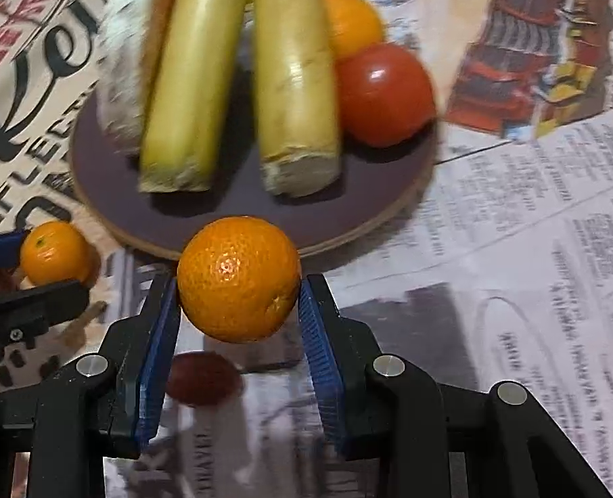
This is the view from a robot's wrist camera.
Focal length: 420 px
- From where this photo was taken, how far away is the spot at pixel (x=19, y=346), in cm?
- Roughly 15.6cm
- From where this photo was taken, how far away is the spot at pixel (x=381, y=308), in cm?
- Roughly 16.4cm
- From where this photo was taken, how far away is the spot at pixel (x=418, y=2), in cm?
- Roughly 25.4cm
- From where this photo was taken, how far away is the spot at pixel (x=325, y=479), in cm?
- Roughly 13.5cm
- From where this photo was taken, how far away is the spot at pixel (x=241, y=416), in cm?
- Roughly 14.5cm
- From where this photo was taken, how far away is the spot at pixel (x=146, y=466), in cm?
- Roughly 13.0cm
